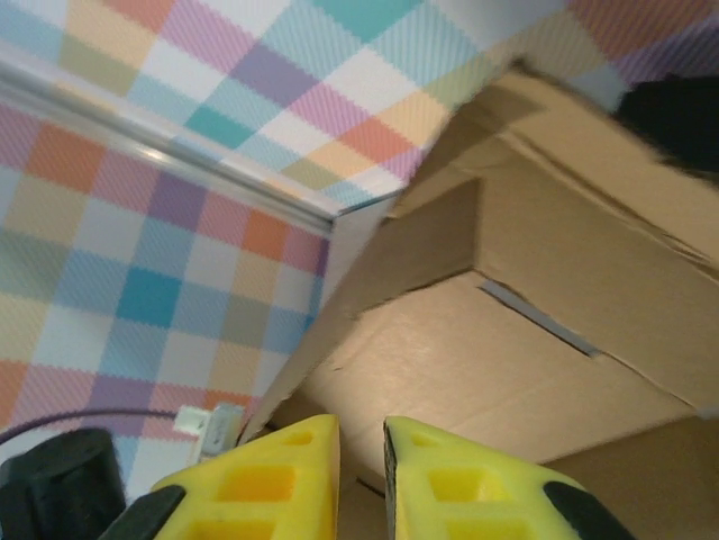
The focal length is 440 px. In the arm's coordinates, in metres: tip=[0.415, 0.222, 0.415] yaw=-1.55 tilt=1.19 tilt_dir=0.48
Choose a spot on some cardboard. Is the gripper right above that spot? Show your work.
Cardboard: at (528, 309)
Going straight down, the gripper lands at: (652, 482)
Offset right in the picture ≈ -0.004 m
Offset up in the picture ≈ 0.061 m
Picture right, in the arm's axes = (cos(yaw), sin(yaw)) = (cos(-1.55), sin(-1.55)) = (0.021, -1.000)
Picture up, in the arm's axes = (-sin(yaw), cos(yaw)) = (1.000, 0.021)
Move = offset right × picture right + offset up × picture up = -0.004 × (0.021, -1.000) + 0.061 × (1.000, 0.021) = (0.061, 0.005) m
New position = tip + move = (0.415, 0.222) + (0.061, 0.005) = (0.476, 0.227) m
Distance to move = √(0.061² + 0.005²) = 0.061 m
Lined up (within 0.02 m)? 0.061 ≥ 0.02, so no
